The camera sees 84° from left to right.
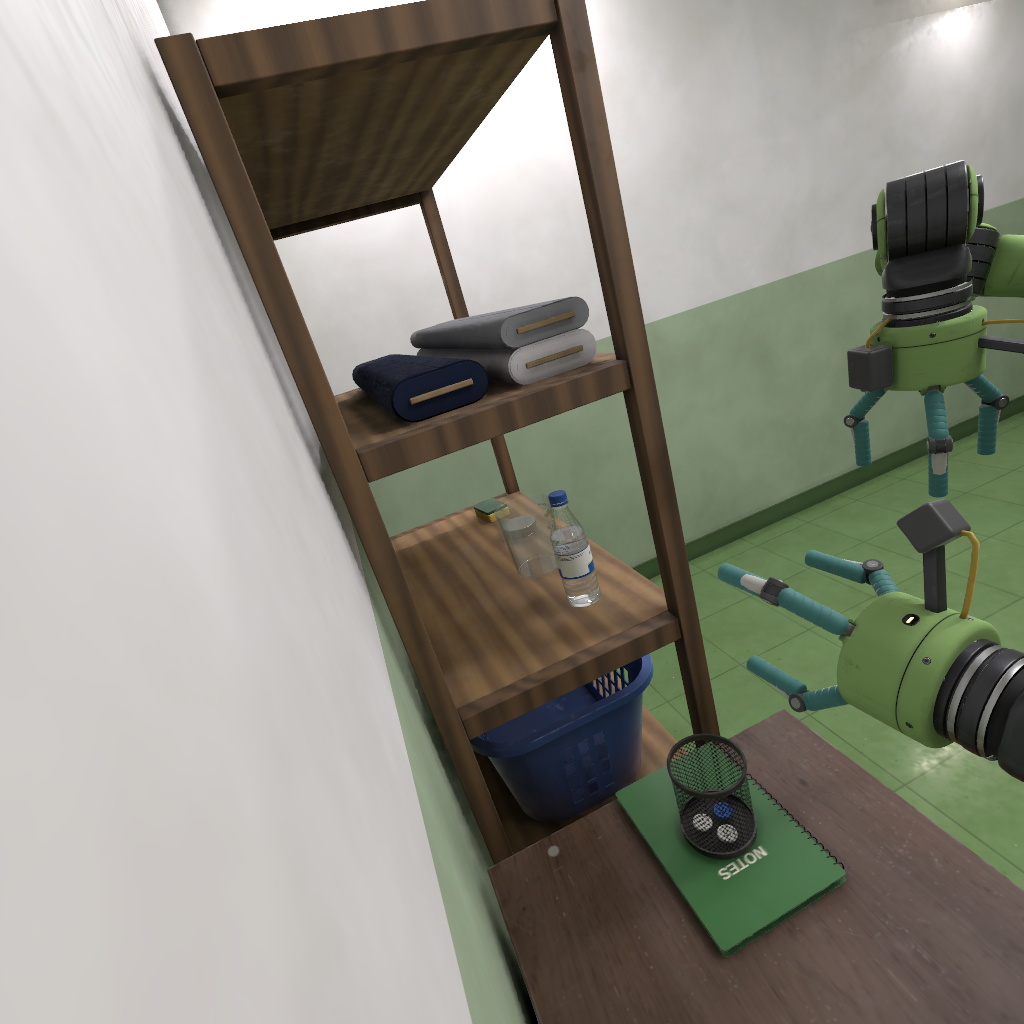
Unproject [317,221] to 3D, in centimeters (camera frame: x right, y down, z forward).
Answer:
(-46.5, -69.4, 136.1)

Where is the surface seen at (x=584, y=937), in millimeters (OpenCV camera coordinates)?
(75, 440, 589)

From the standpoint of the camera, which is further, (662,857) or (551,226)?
(551,226)

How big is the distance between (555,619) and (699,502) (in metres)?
2.039

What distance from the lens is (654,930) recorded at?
57.7 centimetres

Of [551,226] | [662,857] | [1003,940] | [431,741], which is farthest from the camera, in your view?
[551,226]

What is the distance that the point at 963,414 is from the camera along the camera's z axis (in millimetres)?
3300

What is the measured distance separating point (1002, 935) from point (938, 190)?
0.628 metres

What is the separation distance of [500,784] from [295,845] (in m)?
1.245

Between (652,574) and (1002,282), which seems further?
(652,574)

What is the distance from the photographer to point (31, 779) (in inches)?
2.43

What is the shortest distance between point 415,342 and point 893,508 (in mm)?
2617

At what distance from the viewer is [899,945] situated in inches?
20.12

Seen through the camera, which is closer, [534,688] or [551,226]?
[534,688]

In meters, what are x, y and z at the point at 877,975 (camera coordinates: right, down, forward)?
(0.318, 0.404, 0.496)

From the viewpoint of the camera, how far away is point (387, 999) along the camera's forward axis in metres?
0.154

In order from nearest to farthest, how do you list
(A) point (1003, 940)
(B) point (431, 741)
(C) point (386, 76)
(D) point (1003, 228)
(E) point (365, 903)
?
(E) point (365, 903), (A) point (1003, 940), (C) point (386, 76), (B) point (431, 741), (D) point (1003, 228)

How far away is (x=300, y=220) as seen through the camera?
1335 millimetres

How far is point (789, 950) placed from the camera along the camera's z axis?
1.739ft

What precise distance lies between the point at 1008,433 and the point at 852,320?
1.280 meters

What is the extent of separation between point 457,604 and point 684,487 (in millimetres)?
1916

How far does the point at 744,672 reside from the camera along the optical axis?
210.0 cm

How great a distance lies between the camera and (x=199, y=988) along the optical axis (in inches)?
3.00
